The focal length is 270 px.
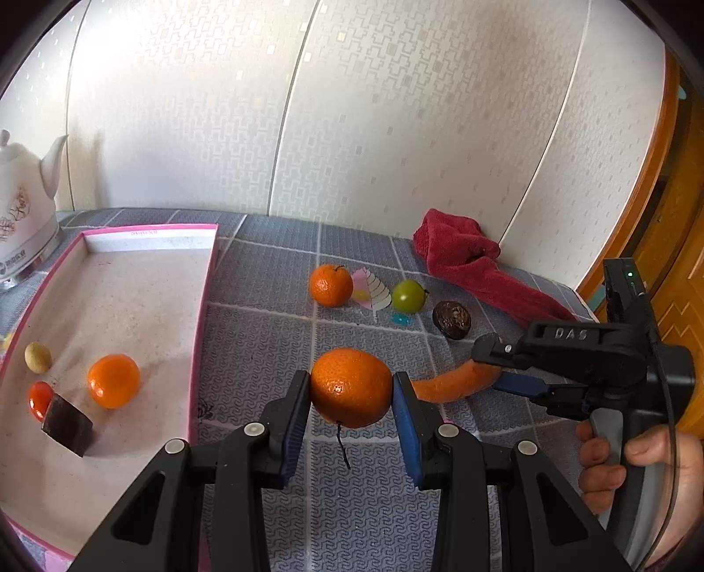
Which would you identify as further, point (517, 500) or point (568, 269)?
point (568, 269)

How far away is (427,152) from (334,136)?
127 mm

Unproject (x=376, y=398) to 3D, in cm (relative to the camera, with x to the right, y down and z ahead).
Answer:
(1.1, 3.8, 10.6)

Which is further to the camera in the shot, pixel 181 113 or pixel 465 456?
pixel 181 113

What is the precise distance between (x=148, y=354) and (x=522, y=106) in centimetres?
53.4

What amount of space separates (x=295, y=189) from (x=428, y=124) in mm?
203

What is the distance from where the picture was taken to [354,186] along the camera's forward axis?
34.5 cm

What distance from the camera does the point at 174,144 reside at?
257mm

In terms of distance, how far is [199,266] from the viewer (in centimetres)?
23.8

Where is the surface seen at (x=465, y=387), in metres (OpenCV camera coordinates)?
(0.089, 0.063, 0.190)

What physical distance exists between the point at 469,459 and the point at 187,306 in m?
0.23

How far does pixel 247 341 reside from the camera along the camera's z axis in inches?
7.75

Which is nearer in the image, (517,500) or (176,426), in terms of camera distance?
(517,500)

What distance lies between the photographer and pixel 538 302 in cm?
29.2

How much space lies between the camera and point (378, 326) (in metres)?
0.25

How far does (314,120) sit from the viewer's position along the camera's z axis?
27.5cm

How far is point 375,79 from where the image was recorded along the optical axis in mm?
242

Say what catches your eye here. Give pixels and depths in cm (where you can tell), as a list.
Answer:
- dark block [67, 425]
- pink tray [195, 334]
- white kettle [22, 211]
- small yellowish fruit [38, 357]
- grey patterned tabletop [264, 335]: 20.6 cm
- orange [351, 387]: 10.5 cm
